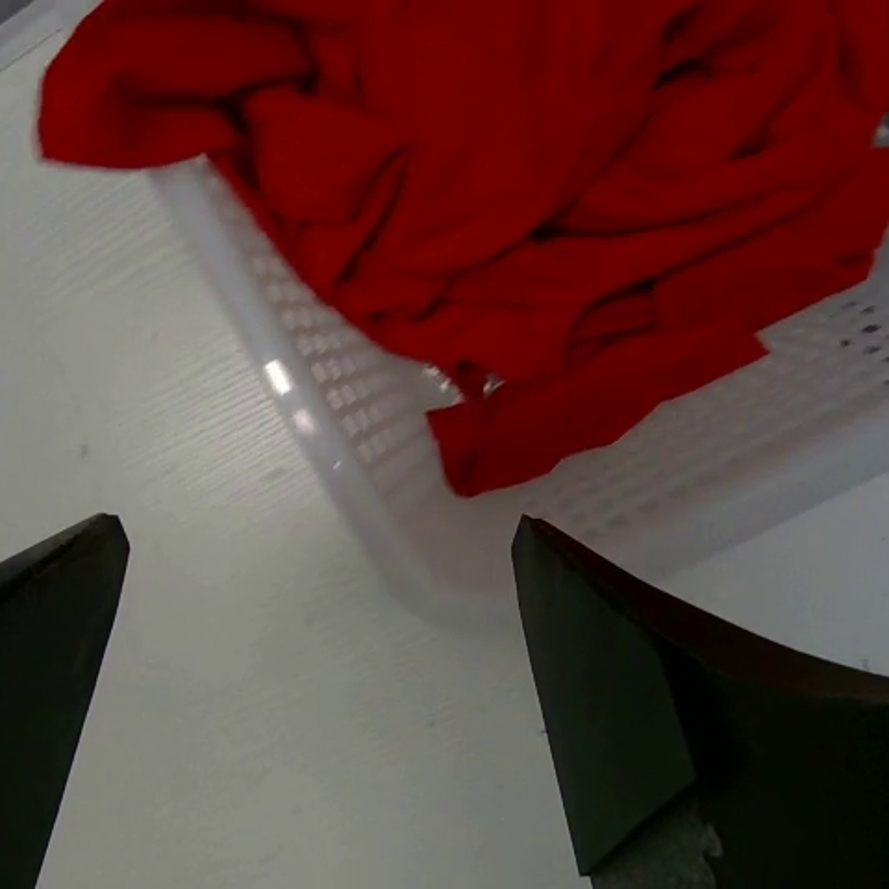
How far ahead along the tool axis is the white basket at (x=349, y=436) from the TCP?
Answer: About 7.6 centimetres, forward only.
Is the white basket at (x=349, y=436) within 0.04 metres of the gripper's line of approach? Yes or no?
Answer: no
